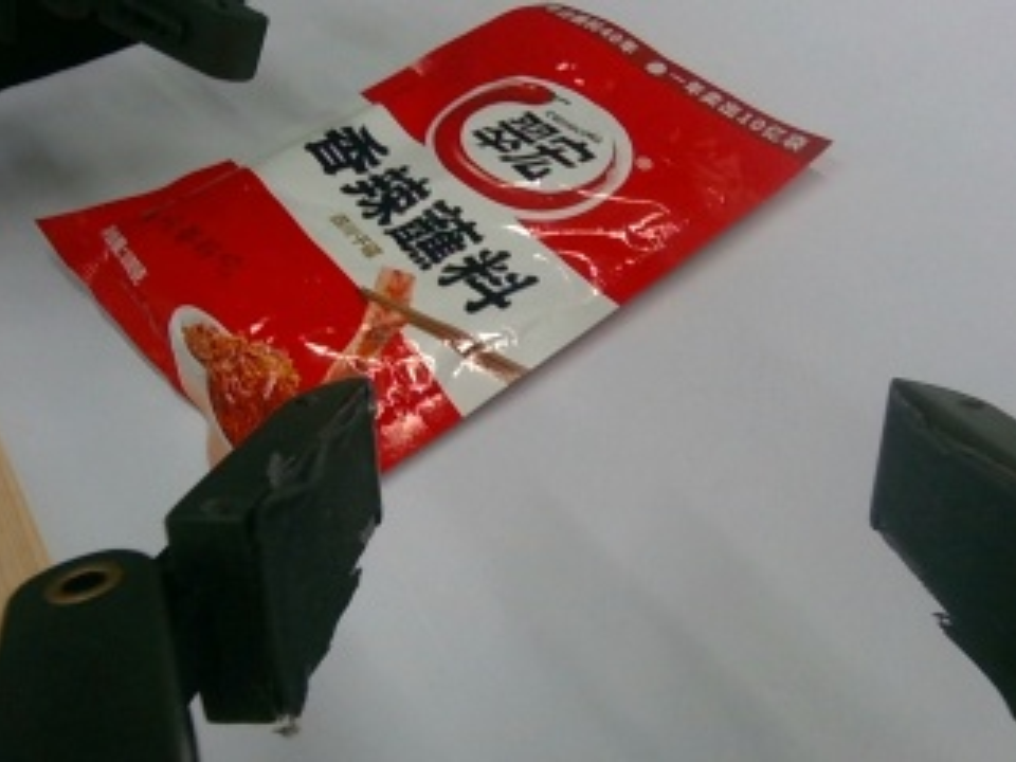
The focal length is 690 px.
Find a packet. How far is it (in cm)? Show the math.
Location: (407, 255)
Endpoints: (159, 368), (751, 104)
Span in the image = sqrt((751 - 159)^2 + (368 - 104)^2) = 648 px
Physical span ≈ 22.3 cm
Distance = focal length * physical span / span in the image = 690 * 22.3 / 648 = 23.7 cm
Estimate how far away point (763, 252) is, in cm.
23.1
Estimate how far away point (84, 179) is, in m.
0.271
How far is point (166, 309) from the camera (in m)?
0.207
